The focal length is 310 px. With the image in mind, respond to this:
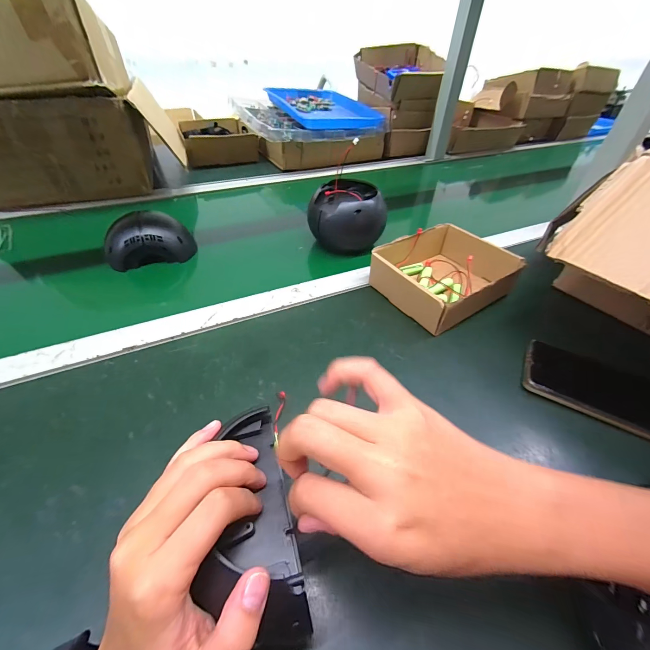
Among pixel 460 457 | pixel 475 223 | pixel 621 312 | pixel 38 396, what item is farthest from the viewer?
pixel 475 223

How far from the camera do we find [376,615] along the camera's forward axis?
213 millimetres

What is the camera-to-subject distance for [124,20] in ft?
5.22

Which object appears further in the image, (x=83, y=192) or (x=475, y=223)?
(x=475, y=223)

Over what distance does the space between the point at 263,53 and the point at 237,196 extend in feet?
5.23

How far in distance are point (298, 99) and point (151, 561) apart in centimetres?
109.8

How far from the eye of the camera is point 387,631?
0.21 metres

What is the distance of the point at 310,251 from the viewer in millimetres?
559

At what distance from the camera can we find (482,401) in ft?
1.10

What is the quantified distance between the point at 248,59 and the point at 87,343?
2.19 m

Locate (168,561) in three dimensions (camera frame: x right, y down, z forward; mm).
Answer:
(-69, 104, 138)

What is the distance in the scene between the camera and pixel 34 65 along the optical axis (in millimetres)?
507

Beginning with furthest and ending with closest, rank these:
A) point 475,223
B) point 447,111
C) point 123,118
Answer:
point 475,223 → point 447,111 → point 123,118

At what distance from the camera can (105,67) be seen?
21.98 inches

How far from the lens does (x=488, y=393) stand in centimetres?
34.0

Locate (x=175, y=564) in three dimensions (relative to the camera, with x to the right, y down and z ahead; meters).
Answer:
(-0.065, 0.105, 0.137)

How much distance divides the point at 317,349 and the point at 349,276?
164 mm

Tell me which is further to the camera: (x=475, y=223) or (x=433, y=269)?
(x=475, y=223)

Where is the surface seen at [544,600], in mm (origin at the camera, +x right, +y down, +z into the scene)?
(153, 192, 217)

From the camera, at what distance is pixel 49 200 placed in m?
0.63

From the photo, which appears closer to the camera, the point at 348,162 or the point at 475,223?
the point at 348,162

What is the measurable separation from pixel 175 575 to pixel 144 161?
0.76 m

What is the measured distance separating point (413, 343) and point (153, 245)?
1.319 ft
